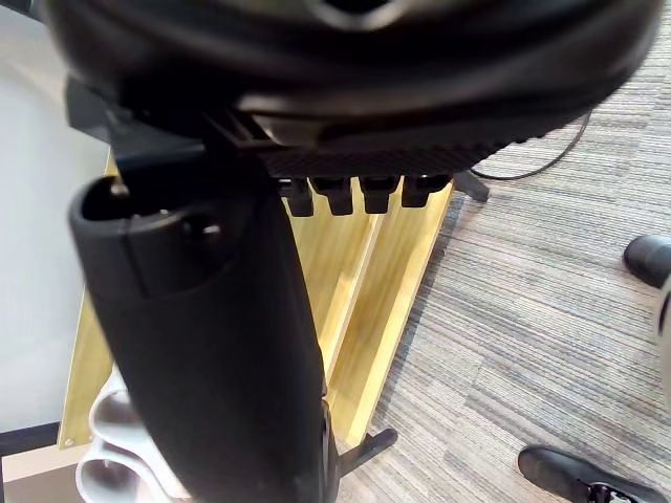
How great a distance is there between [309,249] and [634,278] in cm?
48.0

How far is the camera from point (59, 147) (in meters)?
0.340

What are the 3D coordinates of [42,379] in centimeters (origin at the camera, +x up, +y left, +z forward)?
(-15.9, 38.7, 39.4)

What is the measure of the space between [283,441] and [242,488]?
0.45 inches

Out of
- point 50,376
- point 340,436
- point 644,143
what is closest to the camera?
point 50,376

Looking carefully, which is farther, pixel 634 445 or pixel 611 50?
pixel 634 445

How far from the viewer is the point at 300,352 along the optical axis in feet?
0.202

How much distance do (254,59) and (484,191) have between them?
62.2 cm

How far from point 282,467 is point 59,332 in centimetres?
48.0

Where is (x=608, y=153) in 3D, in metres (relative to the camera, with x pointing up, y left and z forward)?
(0.162, -0.418, 0.499)

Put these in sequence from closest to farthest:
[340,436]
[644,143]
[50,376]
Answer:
[50,376], [644,143], [340,436]

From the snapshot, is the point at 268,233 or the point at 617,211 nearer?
the point at 268,233

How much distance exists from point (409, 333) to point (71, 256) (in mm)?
577

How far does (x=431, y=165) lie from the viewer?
64 mm

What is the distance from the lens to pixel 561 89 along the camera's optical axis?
0.043 meters

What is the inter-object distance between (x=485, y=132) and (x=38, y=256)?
1.583 feet

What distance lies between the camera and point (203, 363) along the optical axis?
0.161 ft

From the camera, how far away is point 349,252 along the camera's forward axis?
0.427m

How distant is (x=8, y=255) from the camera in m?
0.336

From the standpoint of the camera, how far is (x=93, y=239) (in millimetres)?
43

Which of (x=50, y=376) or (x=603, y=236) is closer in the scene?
(x=50, y=376)

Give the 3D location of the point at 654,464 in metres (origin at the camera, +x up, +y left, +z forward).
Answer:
(-0.292, -0.433, 0.426)

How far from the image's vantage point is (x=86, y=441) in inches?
16.94
